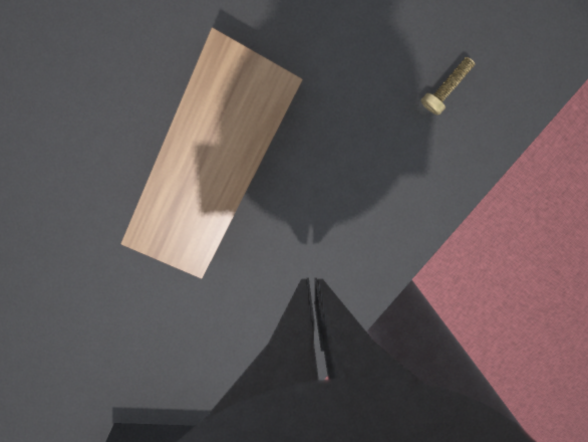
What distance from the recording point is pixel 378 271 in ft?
0.601

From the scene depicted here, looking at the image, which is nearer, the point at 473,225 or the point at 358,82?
the point at 358,82

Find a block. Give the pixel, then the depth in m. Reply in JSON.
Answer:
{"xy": [210, 154], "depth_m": 0.141}

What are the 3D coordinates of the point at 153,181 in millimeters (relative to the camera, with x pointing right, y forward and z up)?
(-53, 143, 15)

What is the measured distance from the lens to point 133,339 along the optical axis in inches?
7.36

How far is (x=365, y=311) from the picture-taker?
190 mm

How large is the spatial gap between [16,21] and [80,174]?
0.193 ft

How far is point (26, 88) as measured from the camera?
14.6 centimetres

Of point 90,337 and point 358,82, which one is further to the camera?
point 90,337

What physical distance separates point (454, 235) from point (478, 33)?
109.8 cm

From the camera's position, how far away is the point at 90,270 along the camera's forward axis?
173 millimetres

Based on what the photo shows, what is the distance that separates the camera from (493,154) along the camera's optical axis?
168mm

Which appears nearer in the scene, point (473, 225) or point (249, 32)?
point (249, 32)

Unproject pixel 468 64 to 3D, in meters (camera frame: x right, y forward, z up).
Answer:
(0.067, 0.148, 0.060)

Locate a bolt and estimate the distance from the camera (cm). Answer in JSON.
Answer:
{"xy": [447, 87], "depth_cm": 15.1}

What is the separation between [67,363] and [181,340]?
0.058 metres

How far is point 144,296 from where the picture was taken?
180mm

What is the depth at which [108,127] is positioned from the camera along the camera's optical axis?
0.502 ft

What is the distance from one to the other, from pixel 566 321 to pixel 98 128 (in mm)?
1563
